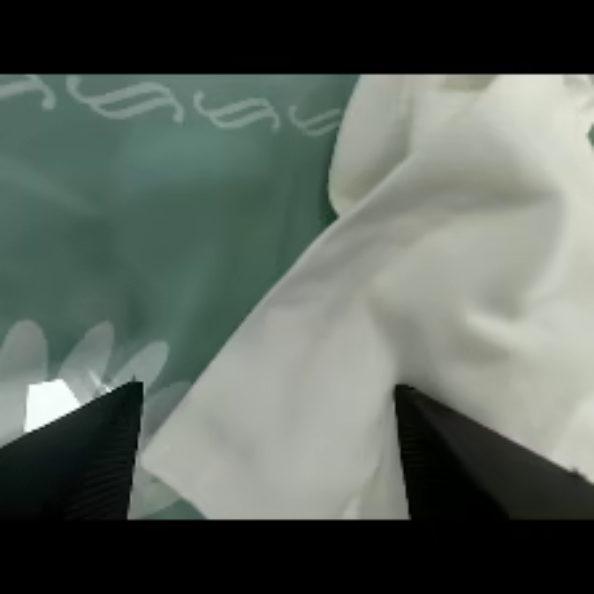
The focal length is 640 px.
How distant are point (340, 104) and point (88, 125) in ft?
0.296

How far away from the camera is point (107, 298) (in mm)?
176

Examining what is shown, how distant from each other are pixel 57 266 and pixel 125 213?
2.3 centimetres

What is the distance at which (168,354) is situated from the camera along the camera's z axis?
19.8 centimetres

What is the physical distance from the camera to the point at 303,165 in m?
0.210

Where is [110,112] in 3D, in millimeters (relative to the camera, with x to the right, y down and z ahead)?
(-42, -49, 159)

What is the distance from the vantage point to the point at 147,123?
16.6cm

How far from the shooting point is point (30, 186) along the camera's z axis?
5.94 inches

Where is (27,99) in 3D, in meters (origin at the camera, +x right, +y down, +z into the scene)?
(-0.056, -0.047, 0.144)

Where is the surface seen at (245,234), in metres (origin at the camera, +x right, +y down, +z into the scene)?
(-0.010, -0.023, 0.203)

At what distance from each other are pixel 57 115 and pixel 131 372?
0.077 meters

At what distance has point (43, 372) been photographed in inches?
6.68

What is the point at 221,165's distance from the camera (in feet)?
0.615

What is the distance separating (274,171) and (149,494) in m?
0.115

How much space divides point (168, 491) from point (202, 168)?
111mm

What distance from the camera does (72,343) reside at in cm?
17.3

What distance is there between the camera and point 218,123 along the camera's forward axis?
0.597ft
